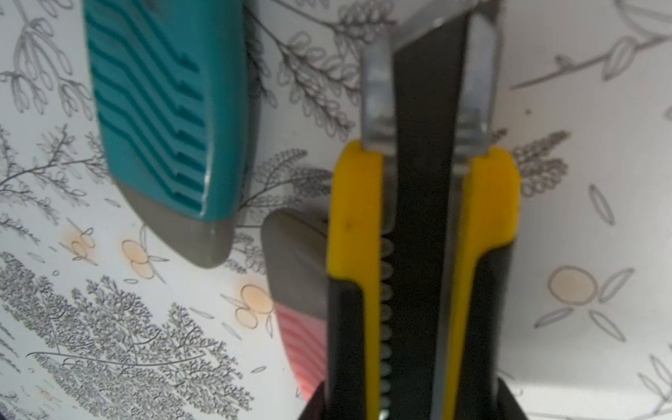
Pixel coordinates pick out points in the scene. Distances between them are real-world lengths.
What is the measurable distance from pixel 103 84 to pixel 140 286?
8.6 cm

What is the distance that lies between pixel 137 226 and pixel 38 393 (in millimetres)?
201

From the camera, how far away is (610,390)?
80 millimetres

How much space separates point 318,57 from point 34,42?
0.085 meters

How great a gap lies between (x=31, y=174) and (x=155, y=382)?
9.5 cm

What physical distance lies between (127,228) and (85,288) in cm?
5.2

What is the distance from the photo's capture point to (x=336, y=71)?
2.96 inches

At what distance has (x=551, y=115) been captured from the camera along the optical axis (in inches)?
2.32

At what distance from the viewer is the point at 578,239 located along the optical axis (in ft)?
0.220

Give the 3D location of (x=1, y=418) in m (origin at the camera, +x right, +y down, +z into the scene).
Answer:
(-0.276, 0.163, 0.395)

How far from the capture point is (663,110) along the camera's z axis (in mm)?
50

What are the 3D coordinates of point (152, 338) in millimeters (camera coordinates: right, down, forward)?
(-69, 46, 169)

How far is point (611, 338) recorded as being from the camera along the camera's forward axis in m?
0.073

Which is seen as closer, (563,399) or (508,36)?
(508,36)

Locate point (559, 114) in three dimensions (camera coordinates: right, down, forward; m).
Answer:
(0.038, -0.015, 0.058)

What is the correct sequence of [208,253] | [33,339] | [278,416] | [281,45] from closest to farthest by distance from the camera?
[281,45], [208,253], [278,416], [33,339]

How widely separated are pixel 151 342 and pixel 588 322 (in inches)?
6.29

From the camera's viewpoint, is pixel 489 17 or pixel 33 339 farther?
pixel 33 339

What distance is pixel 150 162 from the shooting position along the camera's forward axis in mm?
92

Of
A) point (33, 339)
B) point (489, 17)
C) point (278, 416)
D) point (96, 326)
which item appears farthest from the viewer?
point (33, 339)

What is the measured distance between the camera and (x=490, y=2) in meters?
0.056

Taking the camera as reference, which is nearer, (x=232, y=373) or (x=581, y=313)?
(x=581, y=313)

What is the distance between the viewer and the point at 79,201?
0.471ft
